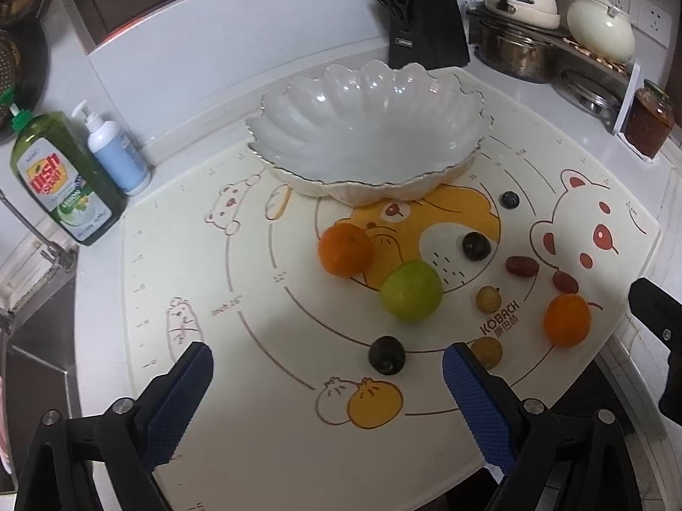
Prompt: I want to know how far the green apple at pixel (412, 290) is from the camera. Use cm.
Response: 20.4 centimeters

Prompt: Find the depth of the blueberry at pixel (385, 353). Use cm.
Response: 20.2 centimeters

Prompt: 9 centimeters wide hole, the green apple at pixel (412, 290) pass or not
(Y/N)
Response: Y

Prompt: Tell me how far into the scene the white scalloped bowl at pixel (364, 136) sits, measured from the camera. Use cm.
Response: 36.1 centimeters

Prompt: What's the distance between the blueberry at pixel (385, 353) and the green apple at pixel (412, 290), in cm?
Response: 4.9 centimeters

